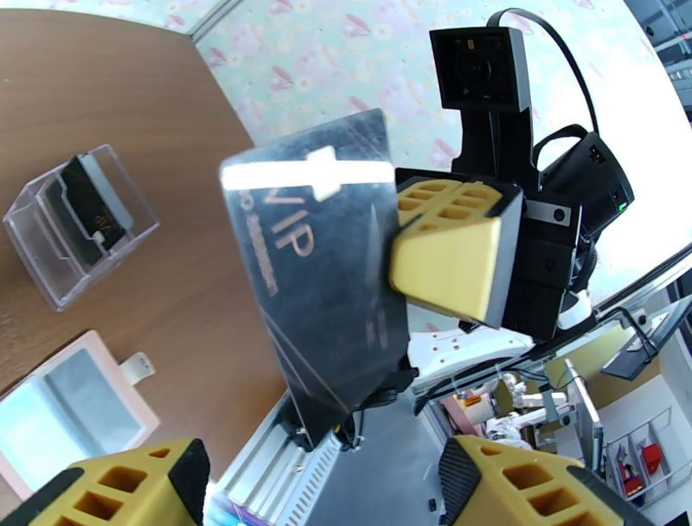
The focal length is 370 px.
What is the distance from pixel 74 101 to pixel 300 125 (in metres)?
0.47

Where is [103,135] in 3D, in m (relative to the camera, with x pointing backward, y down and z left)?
(-0.354, -0.168, 0.275)

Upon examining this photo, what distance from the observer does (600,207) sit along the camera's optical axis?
6.75 inches

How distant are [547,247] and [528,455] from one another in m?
0.10

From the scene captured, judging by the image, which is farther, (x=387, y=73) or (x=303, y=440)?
(x=387, y=73)

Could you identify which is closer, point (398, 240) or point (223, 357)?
point (398, 240)

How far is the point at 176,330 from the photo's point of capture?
350 mm

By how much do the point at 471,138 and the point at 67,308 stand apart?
327 mm

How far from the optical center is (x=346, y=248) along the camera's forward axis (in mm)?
88

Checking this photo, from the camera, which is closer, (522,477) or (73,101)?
(522,477)

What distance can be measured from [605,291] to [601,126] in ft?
1.08

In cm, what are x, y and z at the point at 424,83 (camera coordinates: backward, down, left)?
(-60.6, -36.0, -18.2)

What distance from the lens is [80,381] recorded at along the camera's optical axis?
0.754 ft

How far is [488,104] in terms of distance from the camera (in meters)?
0.14

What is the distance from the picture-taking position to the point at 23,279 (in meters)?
0.22

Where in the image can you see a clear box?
(52, 252)

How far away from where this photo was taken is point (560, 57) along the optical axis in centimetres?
48.8

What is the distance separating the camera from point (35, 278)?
0.23 meters

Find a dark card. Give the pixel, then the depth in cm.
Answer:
(316,286), 8.3 cm
